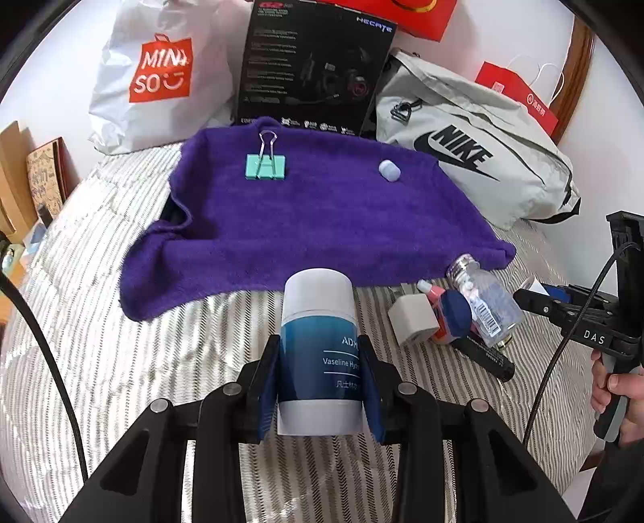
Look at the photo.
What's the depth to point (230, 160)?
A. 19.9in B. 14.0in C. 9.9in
C
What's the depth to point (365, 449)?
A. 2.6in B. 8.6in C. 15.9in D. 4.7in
D
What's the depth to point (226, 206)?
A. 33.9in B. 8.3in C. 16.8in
B
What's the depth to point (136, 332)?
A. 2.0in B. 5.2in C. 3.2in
B
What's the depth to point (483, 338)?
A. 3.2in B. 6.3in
B
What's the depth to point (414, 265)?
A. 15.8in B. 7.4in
B
